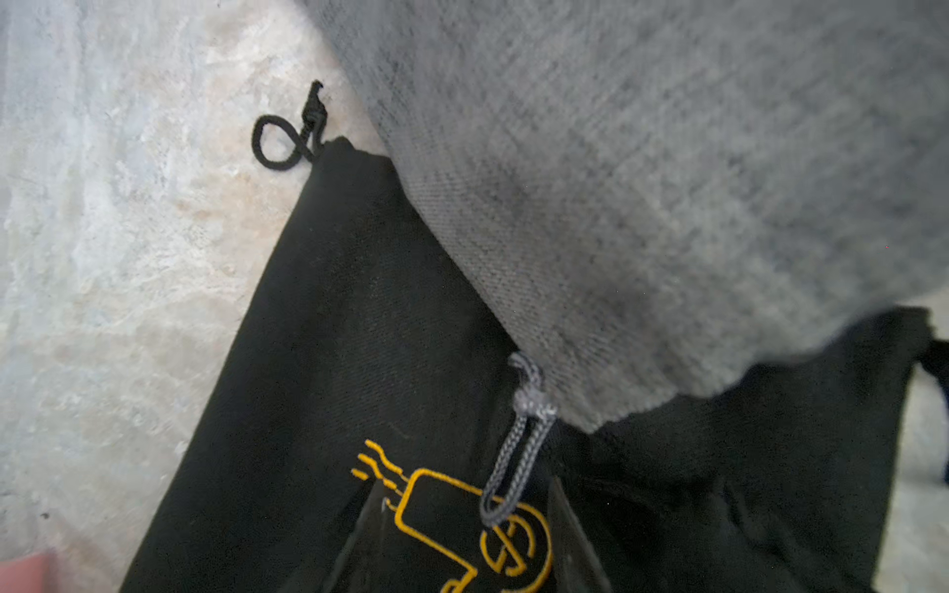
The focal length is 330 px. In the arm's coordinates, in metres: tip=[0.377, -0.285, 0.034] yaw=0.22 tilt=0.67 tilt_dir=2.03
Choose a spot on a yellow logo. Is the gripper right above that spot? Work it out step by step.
Yellow logo: at (515, 552)
Where the gripper would land: (476, 474)
Gap right in the picture: about 0.012 m
Gap up in the picture: about -0.021 m
Picture right, in the arm's axes = (cos(yaw), sin(yaw)) = (cos(0.22), sin(0.22)) = (0.976, 0.218)
Picture up, in the arm's axes = (-sin(yaw), cos(yaw)) = (-0.218, 0.976)
Move = gap right * picture right + gap up * picture up = 0.012 * (0.976, 0.218) + (-0.021) * (-0.218, 0.976) = (0.016, -0.018) m
New position = tip + move = (0.377, -0.285) + (0.016, -0.018) = (0.393, -0.303) m
Distance to move = sqrt(0.016^2 + (-0.018)^2) = 0.024 m
Lined up (within 0.02 m)? 0.024 >= 0.02, so no
